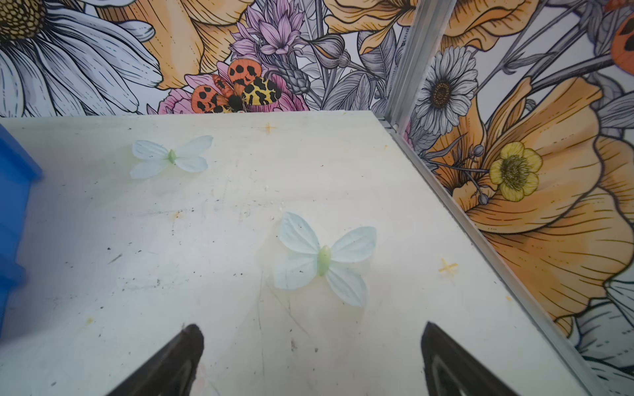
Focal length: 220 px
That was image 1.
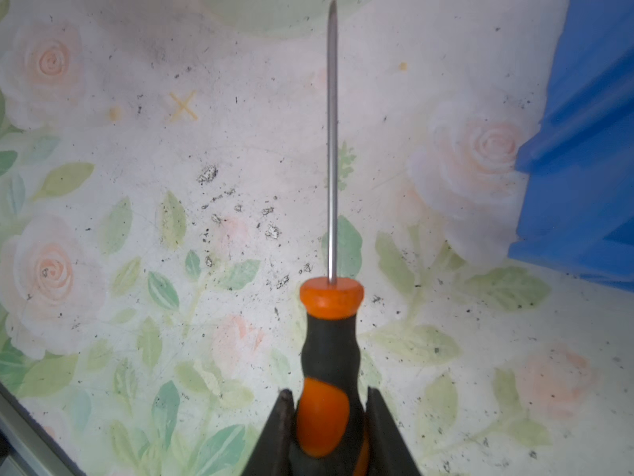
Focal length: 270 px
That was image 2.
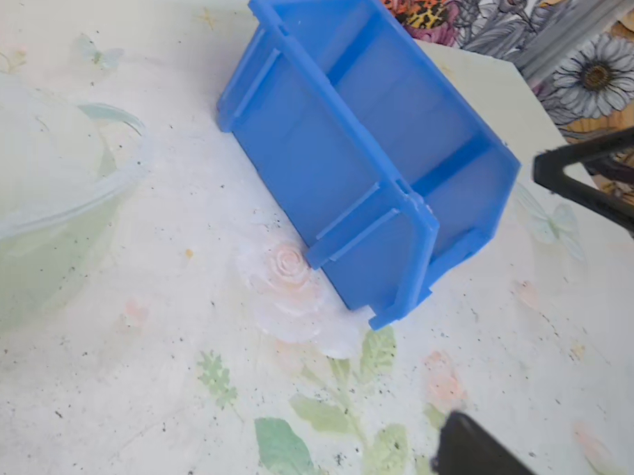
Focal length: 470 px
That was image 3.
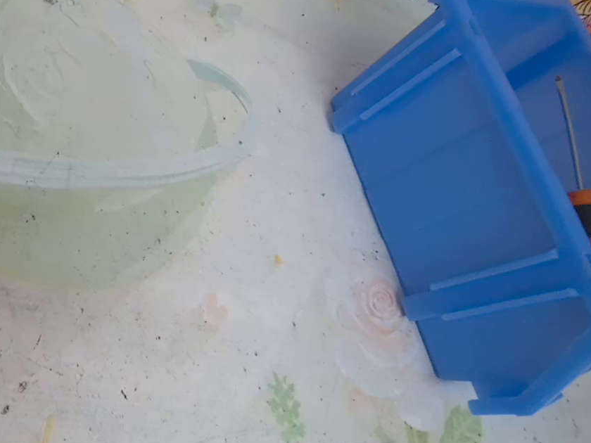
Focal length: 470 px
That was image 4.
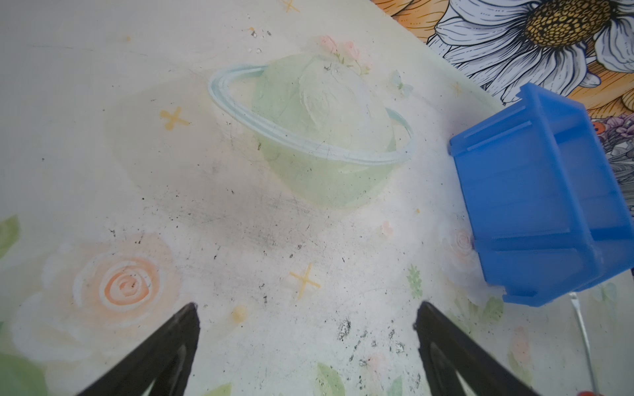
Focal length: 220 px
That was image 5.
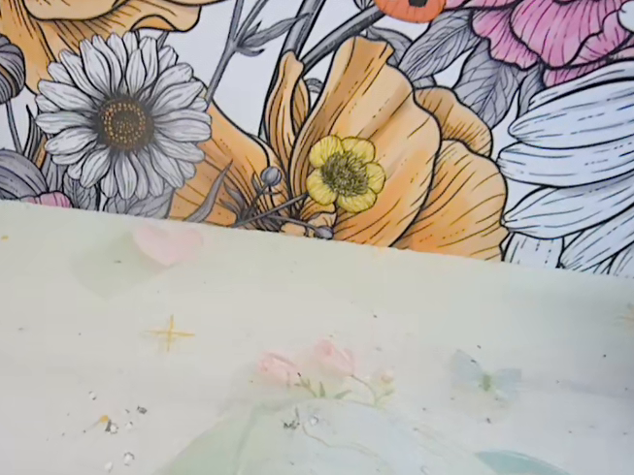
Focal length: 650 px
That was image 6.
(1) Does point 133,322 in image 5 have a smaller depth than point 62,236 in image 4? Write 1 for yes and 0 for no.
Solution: 1
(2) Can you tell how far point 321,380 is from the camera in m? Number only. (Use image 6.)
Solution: 0.380
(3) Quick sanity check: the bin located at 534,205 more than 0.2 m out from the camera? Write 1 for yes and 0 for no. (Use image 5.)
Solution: 1
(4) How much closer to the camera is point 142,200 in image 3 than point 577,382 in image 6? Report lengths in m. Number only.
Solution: 0.094
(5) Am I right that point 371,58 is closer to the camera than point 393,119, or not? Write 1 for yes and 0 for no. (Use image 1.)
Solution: 1
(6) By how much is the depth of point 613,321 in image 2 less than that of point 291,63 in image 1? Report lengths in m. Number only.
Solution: 0.207
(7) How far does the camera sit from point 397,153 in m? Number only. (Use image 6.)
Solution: 0.503
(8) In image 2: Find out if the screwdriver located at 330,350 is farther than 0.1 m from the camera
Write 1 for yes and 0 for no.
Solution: 0
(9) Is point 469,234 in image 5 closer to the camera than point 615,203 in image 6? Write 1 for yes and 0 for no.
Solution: 1
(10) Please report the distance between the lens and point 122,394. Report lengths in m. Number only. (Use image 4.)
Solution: 0.222
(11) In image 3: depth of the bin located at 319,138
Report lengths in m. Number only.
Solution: 0.345
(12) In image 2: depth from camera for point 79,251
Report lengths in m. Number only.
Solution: 0.235
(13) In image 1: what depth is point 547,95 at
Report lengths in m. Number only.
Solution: 0.228
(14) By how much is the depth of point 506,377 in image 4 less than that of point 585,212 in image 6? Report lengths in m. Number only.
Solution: 0.200
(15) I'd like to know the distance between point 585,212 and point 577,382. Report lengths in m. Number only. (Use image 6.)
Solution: 0.153
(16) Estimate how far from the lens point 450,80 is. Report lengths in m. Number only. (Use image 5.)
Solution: 0.408
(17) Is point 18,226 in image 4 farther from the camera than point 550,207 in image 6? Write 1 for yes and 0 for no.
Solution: 0
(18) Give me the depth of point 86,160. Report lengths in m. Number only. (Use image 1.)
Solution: 0.275
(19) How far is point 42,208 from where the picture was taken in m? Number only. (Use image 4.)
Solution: 0.223
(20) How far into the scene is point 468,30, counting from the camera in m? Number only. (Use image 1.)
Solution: 0.305
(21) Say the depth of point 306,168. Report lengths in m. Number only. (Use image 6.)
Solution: 0.504
